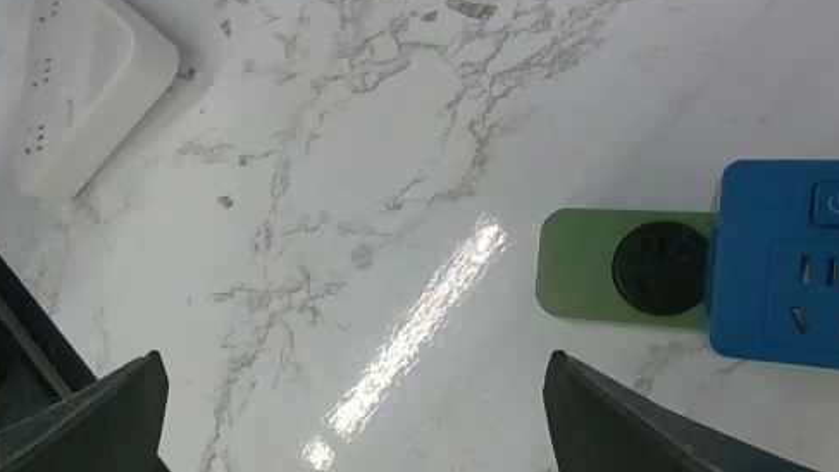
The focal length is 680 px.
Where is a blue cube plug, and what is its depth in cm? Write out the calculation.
Position in the image: (815, 236)
Edges: (812, 161), (812, 364)
Span in pixels = 364 - 161 = 203 px
True span ≈ 5.7 cm
Depth = focal length * true span / span in pixels = 680 * 5.7 / 203 = 19.1 cm
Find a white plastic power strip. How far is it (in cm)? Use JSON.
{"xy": [102, 64], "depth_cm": 37.1}
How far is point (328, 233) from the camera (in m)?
0.35
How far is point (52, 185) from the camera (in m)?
0.41
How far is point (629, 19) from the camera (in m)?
0.30
